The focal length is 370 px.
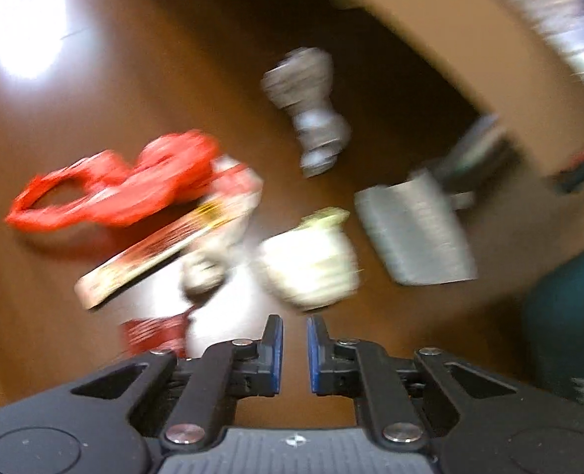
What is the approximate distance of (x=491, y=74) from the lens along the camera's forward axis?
0.24 m

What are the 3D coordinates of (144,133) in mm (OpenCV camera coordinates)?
(-162, -112, 374)

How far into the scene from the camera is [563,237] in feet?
1.52

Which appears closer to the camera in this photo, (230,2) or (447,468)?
(447,468)

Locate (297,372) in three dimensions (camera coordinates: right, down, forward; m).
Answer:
(0.004, 0.116, 0.303)

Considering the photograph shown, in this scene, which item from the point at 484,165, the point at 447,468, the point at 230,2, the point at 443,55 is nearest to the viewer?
the point at 447,468

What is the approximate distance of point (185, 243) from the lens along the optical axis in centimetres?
31.8

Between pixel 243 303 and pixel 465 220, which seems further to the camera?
pixel 465 220

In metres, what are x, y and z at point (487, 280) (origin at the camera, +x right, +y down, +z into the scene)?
(0.230, 0.052, 0.396)

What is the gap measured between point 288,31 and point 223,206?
0.34m

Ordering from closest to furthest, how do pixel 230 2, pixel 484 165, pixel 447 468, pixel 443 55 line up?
1. pixel 447 468
2. pixel 443 55
3. pixel 484 165
4. pixel 230 2

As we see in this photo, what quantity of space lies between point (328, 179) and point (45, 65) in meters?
0.41

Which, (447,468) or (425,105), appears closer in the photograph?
(447,468)

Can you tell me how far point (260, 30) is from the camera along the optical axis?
1.637 ft

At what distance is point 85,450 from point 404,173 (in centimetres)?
43.8

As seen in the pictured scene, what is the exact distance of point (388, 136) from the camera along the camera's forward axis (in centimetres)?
45.7

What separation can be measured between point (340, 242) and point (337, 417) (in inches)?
6.40

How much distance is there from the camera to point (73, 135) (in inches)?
13.85

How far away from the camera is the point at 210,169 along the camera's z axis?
328 mm

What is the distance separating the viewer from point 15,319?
0.846 feet

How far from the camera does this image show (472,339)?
36.0 cm

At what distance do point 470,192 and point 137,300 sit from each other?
40.0cm

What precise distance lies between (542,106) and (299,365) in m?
0.29
